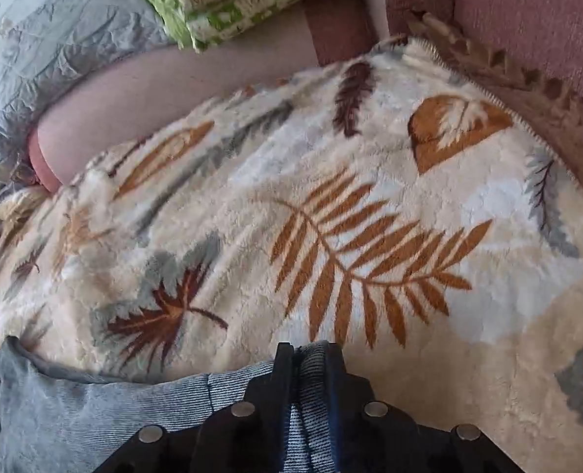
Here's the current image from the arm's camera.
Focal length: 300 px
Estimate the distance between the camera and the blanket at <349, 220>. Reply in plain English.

It's 218 millimetres away.

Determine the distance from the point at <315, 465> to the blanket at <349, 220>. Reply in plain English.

Looks like 163 millimetres.

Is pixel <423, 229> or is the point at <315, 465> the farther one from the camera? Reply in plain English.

The farther one is pixel <423, 229>.

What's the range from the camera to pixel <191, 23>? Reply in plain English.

The camera is 341 millimetres from pixel <191, 23>.

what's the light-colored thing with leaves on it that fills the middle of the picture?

a leaf-patterned blanket

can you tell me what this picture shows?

a black gripper is over some grey fabric in front of a cream blanket with an autumn leaf pattern, with pinkish upholstery and other fabric items behind it.

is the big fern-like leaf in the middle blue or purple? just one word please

orange

